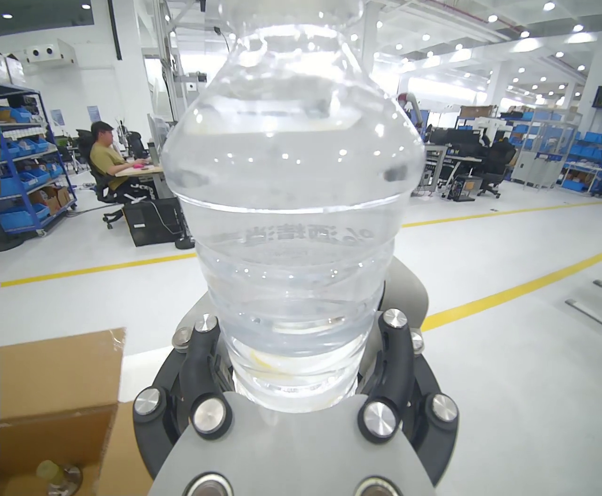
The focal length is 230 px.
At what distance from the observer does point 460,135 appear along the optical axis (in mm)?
3685

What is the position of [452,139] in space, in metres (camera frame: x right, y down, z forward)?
(2.752, -1.938, 3.749)

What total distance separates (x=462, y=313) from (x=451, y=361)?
44.4 centimetres

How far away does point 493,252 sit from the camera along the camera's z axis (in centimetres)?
219.4

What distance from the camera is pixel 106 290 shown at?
5.551ft

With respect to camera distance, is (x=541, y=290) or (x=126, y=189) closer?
(x=541, y=290)

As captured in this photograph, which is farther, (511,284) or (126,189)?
(126,189)

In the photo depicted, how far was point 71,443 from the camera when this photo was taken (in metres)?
0.311

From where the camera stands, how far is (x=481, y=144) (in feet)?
12.025

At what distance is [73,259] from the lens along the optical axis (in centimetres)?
205.9

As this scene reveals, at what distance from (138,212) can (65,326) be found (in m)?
1.141

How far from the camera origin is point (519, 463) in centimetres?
77.9

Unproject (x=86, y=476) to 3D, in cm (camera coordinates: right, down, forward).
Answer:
(-34.8, 37.6, 33.9)

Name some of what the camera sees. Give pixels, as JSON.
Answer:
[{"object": "clear bottle", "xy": [291, 197]}]

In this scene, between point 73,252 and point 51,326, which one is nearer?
point 51,326

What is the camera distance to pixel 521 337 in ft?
4.307

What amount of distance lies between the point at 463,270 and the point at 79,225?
13.903 ft

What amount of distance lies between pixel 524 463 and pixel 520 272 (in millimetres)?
1693
